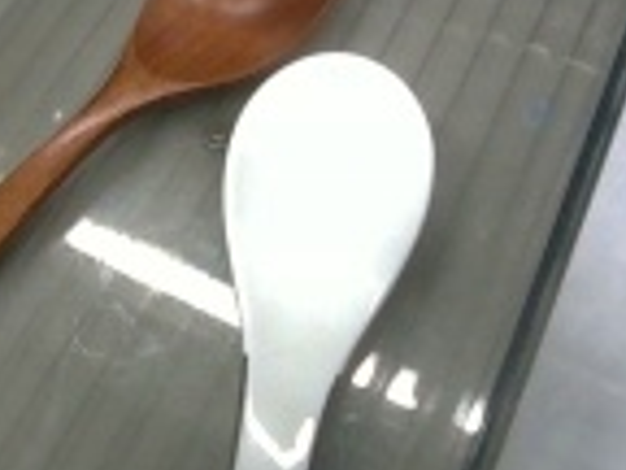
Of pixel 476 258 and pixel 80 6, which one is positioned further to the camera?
pixel 80 6

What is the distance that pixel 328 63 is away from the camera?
20.3 centimetres

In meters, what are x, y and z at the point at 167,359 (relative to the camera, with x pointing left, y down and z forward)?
(0.031, 0.026, 0.198)

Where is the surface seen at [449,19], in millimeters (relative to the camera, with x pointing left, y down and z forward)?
(-33, -54, 241)

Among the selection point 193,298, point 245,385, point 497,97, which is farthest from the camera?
point 497,97

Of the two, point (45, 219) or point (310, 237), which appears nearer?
point (310, 237)

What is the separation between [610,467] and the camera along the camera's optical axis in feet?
0.63

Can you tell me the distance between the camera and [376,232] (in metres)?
0.19

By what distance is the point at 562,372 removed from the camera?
7.88 inches

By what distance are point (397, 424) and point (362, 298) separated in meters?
0.03

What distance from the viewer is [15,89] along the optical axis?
0.23 metres

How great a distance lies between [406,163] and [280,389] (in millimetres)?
52

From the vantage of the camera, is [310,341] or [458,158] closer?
[310,341]

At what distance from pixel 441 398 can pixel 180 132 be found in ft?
0.28

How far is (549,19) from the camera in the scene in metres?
0.24

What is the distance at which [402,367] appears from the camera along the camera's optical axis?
0.649 ft

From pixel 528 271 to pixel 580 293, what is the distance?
0.01m

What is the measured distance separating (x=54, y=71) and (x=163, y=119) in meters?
0.03

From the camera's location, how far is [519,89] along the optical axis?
0.23m

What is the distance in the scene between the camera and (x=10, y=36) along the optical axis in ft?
0.79

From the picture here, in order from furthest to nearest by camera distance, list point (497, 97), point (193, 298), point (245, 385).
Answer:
point (497, 97)
point (193, 298)
point (245, 385)

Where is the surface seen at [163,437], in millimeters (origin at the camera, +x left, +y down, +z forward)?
(31, 41, 190)

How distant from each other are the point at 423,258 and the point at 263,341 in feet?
0.14
